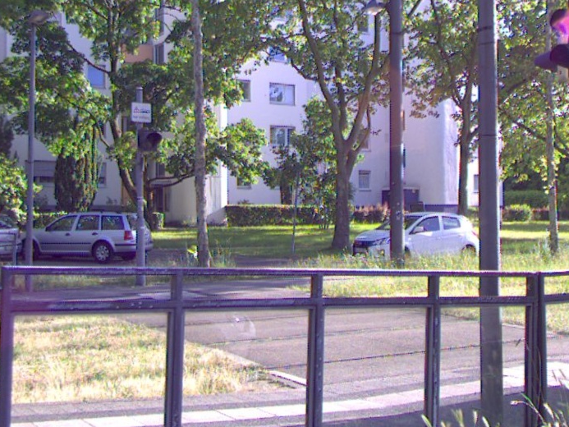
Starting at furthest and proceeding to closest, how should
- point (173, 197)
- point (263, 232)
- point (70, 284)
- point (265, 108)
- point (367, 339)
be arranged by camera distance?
point (265, 108), point (173, 197), point (263, 232), point (70, 284), point (367, 339)

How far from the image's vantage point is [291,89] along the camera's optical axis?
5541cm

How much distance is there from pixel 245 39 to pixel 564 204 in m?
46.3

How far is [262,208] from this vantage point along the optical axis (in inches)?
1879

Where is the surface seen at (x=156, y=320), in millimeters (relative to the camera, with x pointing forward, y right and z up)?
(9640, -1542, -1234)

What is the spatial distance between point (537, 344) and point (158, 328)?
3935mm

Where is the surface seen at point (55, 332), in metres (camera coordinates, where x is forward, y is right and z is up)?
(8.22, -2.36, -1.18)

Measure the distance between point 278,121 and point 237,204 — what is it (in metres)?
10.6

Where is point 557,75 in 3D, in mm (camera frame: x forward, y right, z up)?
(6695, 2217, 1088)

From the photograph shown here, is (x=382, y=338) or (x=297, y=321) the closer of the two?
(x=382, y=338)

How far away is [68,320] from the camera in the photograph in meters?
9.51

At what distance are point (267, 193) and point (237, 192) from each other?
8.18 ft

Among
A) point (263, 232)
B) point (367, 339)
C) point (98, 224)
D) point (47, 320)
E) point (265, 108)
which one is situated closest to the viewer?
point (367, 339)

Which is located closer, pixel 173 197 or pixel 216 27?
pixel 216 27

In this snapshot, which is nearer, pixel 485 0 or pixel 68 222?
pixel 485 0

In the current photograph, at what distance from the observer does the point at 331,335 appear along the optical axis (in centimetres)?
846

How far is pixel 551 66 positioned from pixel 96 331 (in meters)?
5.22

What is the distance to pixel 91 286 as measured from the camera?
13523 millimetres

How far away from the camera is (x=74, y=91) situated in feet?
136

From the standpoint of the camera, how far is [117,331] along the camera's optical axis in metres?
8.68

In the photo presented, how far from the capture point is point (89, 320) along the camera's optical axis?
31.4ft

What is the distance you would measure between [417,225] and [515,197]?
1652 inches

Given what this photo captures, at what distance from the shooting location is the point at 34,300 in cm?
1178
